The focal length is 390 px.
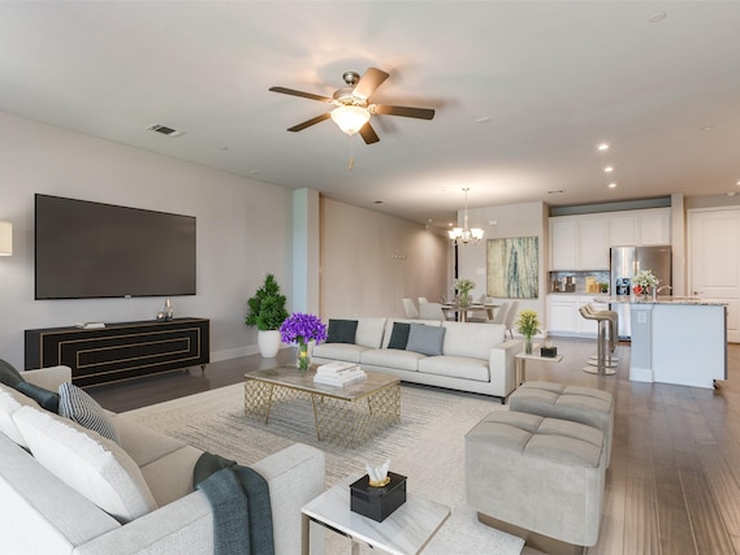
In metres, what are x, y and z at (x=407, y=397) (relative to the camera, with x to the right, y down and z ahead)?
(0.41, 1.30, 4.25)

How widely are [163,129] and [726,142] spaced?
22.5 ft

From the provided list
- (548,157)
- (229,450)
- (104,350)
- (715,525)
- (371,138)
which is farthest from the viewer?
(548,157)

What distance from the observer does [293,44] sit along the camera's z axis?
2923 millimetres

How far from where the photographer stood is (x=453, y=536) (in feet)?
6.47

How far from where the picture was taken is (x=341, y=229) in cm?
878

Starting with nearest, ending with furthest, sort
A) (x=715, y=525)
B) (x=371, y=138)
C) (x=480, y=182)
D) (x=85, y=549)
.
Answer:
(x=85, y=549), (x=715, y=525), (x=371, y=138), (x=480, y=182)

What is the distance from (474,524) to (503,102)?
11.7 feet

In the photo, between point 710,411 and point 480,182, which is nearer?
point 710,411

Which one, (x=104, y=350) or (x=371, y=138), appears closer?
(x=371, y=138)

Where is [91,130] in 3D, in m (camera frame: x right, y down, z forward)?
(-3.26, -1.73, 4.65)

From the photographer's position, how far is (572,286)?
9059 millimetres

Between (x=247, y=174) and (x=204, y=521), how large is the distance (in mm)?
6123

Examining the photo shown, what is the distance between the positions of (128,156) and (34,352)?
261 centimetres

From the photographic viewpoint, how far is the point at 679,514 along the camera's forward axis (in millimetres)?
2124

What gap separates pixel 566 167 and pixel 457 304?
9.59ft

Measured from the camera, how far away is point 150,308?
17.7ft

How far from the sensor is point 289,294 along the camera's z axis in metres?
7.47

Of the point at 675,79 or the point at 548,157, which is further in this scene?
the point at 548,157

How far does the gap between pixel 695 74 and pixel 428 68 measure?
88.9 inches

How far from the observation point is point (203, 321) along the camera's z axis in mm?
5467

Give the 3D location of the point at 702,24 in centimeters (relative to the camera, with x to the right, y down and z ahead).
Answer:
(224, -171, 262)

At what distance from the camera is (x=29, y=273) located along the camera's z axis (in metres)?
4.37
